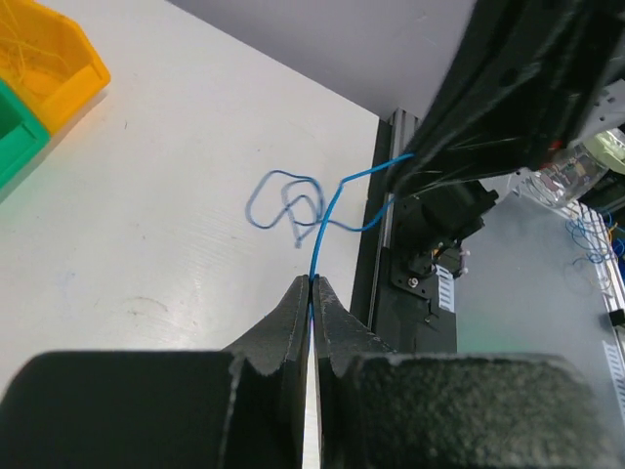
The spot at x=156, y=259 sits 41.5 centimeters from the camera.
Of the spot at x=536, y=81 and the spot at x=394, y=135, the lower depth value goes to the spot at x=536, y=81.
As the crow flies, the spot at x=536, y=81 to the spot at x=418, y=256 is 39.3 centimeters.
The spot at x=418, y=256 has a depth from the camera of 56.7 centimeters.
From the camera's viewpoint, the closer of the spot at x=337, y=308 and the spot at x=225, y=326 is the spot at x=337, y=308.
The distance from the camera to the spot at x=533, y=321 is 63.0 centimeters.
